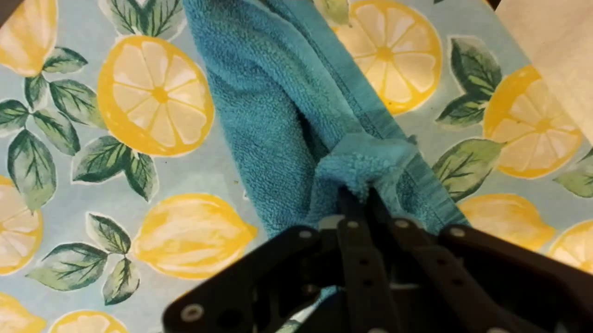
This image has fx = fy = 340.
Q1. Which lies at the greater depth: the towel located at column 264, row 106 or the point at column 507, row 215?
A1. the point at column 507, row 215

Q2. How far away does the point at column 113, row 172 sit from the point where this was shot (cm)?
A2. about 24 cm

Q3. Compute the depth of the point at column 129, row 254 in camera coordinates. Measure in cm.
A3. about 25 cm

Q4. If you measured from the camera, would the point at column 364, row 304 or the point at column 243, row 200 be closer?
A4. the point at column 364, row 304

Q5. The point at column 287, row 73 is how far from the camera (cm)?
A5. about 19 cm

